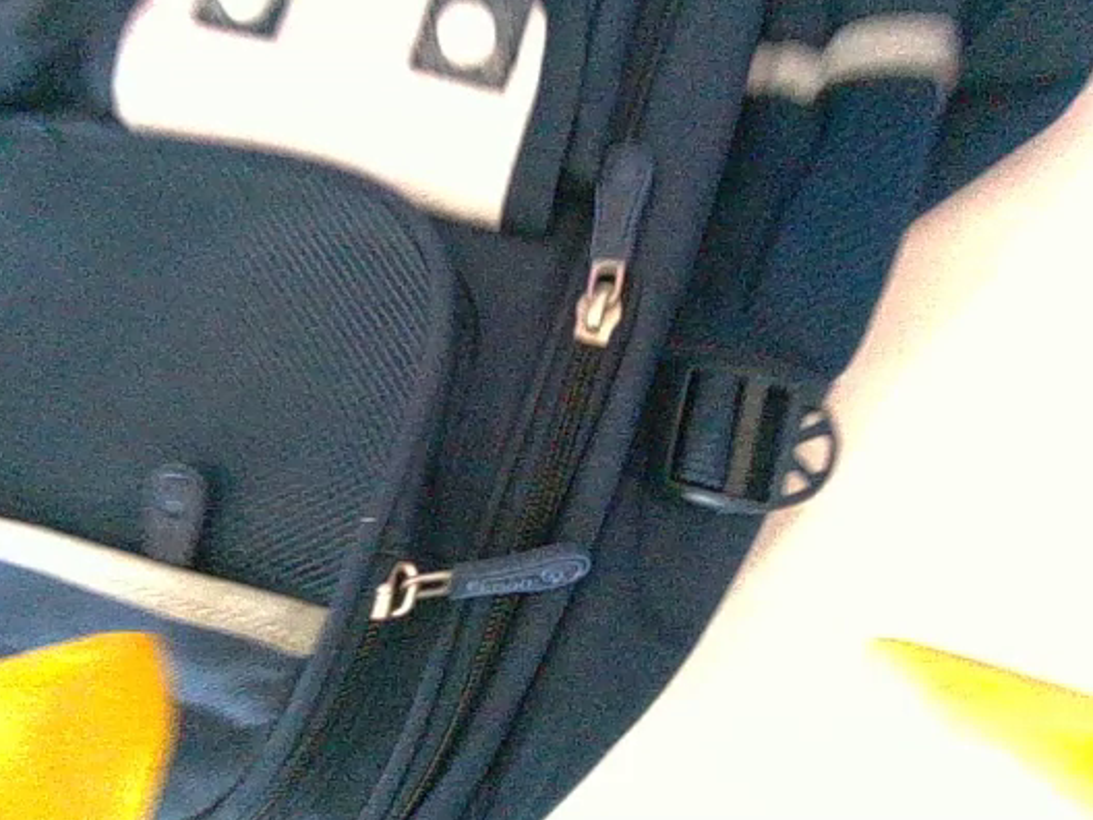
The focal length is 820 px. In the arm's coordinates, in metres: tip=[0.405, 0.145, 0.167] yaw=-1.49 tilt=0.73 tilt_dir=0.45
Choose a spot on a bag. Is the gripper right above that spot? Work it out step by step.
Bag: pixel (255, 386)
Going straight down, the gripper lands at: (637, 616)
Gap right in the picture ≈ -0.078 m
Gap up in the picture ≈ 0.050 m
Picture right, in the arm's axes = (cos(yaw), sin(yaw)) = (cos(-1.49), sin(-1.49)) = (0.081, -0.997)
Picture up, in the arm's axes = (-sin(yaw), cos(yaw)) = (0.997, 0.081)
Move = gap right × picture right + gap up × picture up = -0.078 × (0.081, -0.997) + 0.050 × (0.997, 0.081) = (0.044, 0.082) m
Target = tip + move = (0.405, 0.145) + (0.044, 0.082) = (0.449, 0.227) m
Distance to move = √(0.044² + 0.082²) = 0.093 m
Lined up (within 0.02 m)? 0.093 ≥ 0.02, so no
